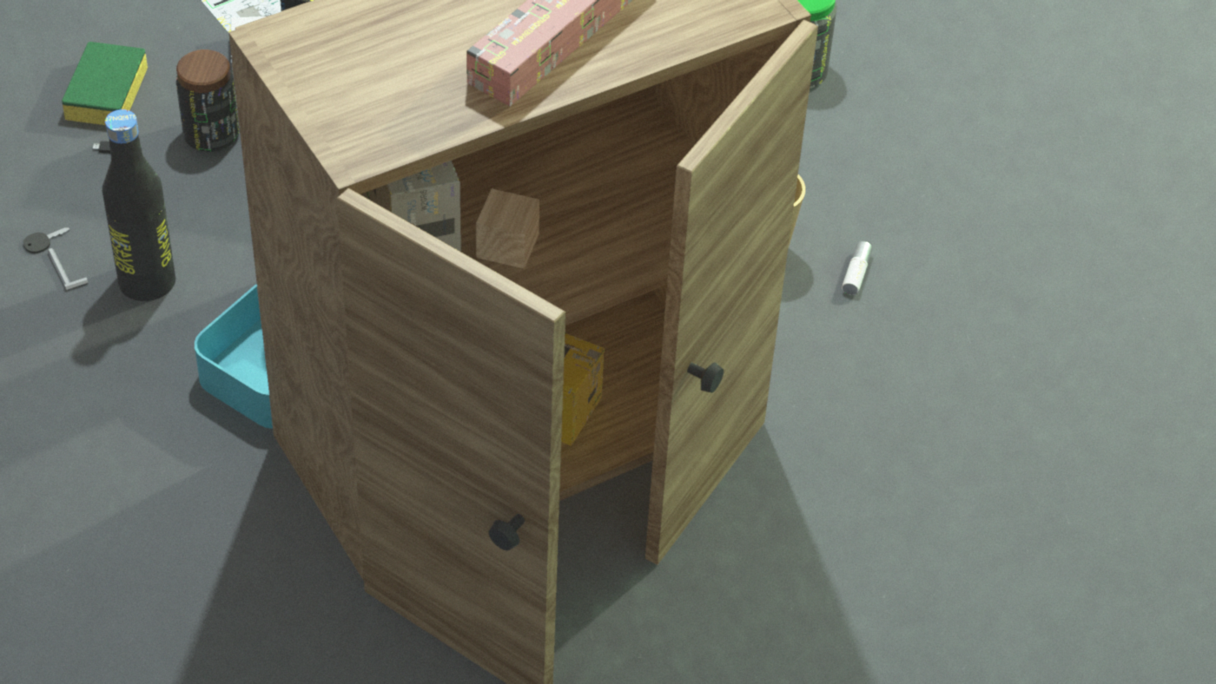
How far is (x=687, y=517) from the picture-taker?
2290mm

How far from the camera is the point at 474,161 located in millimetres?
2233

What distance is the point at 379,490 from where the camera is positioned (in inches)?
82.45

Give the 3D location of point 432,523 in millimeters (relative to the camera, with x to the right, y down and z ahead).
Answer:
(-154, 159, 2072)

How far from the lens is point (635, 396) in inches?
94.19

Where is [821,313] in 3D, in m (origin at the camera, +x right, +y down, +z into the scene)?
(0.225, -0.030, 2.495)

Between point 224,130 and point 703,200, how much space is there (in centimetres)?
84.7

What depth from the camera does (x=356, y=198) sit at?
6.035 ft

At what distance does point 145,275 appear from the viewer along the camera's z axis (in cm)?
244.4

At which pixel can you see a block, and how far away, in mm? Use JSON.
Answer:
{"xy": [507, 228], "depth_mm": 2119}

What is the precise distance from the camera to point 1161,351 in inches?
97.51

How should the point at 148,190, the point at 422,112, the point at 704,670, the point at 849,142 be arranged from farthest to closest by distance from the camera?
the point at 849,142
the point at 148,190
the point at 704,670
the point at 422,112

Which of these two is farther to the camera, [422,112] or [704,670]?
[704,670]

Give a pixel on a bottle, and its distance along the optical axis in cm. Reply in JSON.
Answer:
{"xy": [135, 214], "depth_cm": 237.7}

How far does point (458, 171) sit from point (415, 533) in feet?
1.169

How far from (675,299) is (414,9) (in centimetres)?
32.8

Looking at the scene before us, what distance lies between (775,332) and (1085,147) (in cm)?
58.6

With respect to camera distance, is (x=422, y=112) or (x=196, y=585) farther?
(x=196, y=585)

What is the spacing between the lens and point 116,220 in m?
2.387
